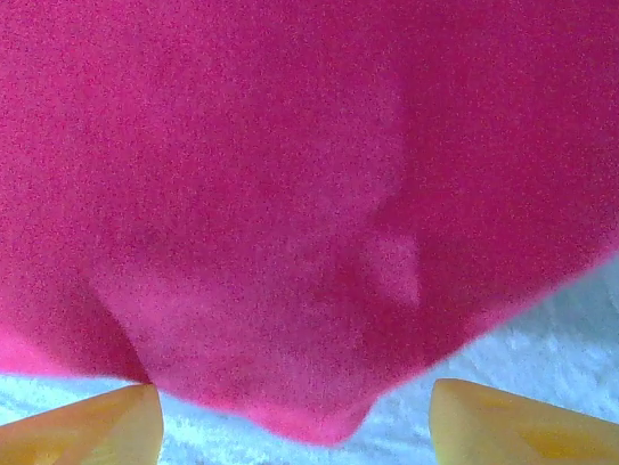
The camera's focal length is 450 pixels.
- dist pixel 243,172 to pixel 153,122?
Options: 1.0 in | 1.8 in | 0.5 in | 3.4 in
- 1.0 in
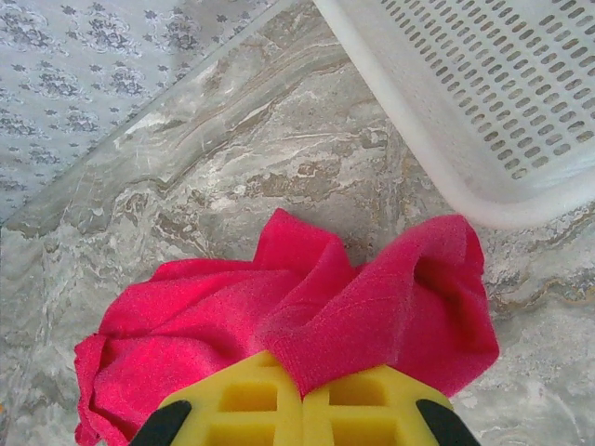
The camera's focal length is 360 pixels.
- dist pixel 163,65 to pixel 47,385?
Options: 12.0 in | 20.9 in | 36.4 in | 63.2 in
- 20.9 in
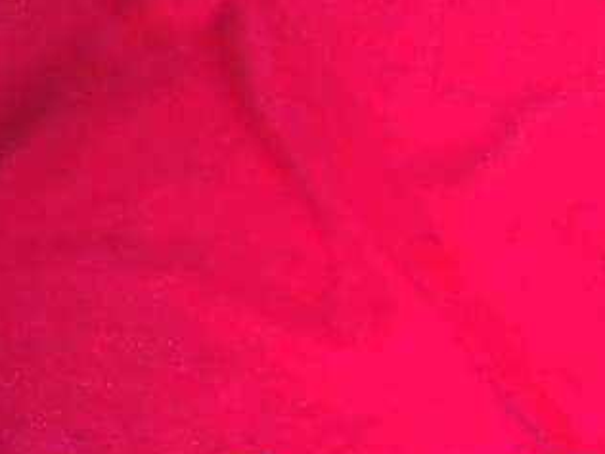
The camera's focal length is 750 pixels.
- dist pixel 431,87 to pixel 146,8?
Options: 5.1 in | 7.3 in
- 5.1 in
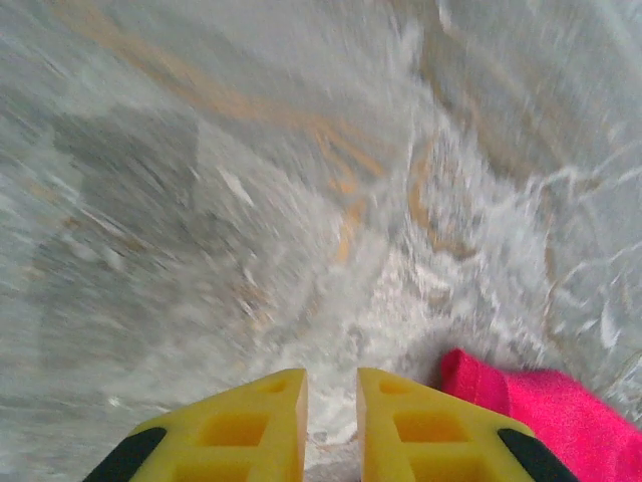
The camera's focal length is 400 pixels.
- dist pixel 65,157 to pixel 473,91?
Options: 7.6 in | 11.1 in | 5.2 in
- 5.2 in
